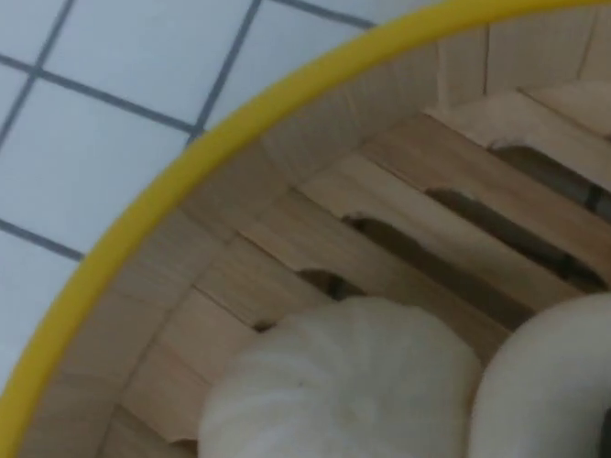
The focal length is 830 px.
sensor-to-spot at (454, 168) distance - 0.171 m.
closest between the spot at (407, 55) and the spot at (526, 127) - The spot at (407, 55).
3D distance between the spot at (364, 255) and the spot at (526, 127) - 0.042 m.
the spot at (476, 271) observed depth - 0.167 m.
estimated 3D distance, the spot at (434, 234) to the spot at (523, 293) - 0.022 m.
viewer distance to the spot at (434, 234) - 0.170 m.
